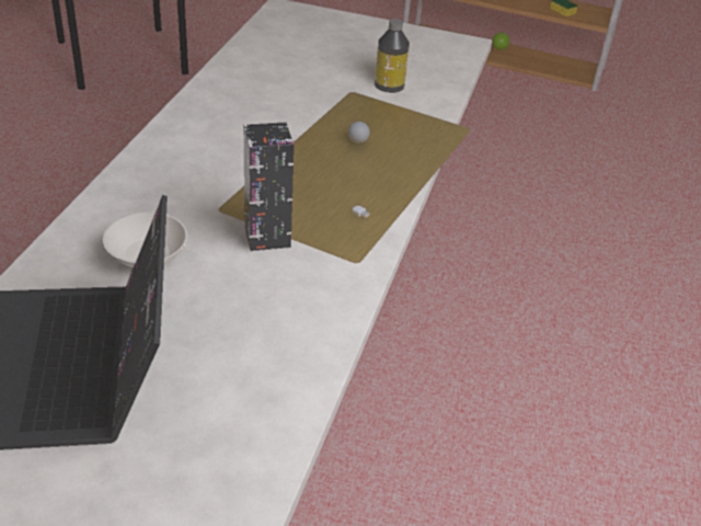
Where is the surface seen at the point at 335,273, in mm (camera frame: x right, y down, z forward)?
(-24, 17, 1465)

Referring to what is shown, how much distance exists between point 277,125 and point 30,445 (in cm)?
60.6

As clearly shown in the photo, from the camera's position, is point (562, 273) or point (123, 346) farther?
point (562, 273)

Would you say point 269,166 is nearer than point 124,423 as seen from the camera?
No

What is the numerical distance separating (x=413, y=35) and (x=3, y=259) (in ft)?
4.141

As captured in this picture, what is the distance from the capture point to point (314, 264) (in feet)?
4.851

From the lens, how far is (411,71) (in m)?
2.028

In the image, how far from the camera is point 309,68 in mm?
2008

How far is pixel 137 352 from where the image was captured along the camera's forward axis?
1143 mm

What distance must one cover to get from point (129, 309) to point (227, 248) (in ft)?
0.829

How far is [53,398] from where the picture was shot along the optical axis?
1.206 meters

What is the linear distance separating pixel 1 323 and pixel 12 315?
22 millimetres

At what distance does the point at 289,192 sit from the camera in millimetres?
1433

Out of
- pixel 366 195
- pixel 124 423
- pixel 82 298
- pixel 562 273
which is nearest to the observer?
pixel 124 423

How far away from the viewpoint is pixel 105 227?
1518mm

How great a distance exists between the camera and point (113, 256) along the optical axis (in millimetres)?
1408

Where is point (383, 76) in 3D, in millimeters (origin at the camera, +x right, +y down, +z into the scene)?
(72, -404, 1923)
